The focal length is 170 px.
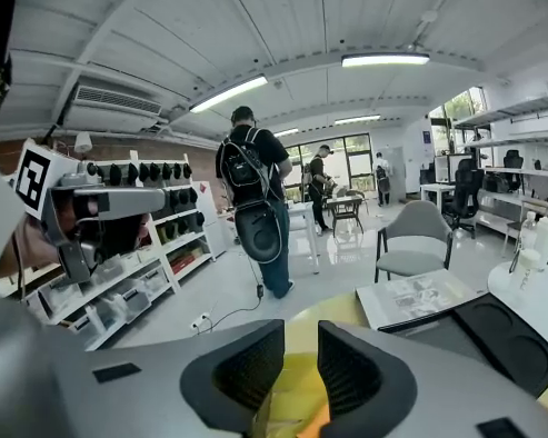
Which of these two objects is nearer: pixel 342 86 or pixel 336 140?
pixel 342 86

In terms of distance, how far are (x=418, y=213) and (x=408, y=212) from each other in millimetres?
78

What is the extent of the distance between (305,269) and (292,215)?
0.807m

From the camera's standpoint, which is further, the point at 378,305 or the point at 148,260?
the point at 148,260

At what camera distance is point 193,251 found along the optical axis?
295.9 centimetres

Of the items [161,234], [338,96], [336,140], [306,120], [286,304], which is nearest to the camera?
[286,304]

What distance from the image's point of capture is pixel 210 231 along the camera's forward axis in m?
3.290

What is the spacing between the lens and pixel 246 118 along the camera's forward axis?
1.298 metres

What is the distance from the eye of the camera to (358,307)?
13.22 inches

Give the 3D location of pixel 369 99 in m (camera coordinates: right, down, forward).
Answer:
(2.165, -2.971, 3.265)

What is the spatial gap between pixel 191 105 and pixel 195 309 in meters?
3.190

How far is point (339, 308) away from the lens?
1.163ft

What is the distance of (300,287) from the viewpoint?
1.750 m

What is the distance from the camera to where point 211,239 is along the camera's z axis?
10.753ft

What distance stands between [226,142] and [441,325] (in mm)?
1472

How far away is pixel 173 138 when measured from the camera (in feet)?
10.238

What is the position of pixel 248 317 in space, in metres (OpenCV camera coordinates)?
(-0.269, 0.931, 1.458)
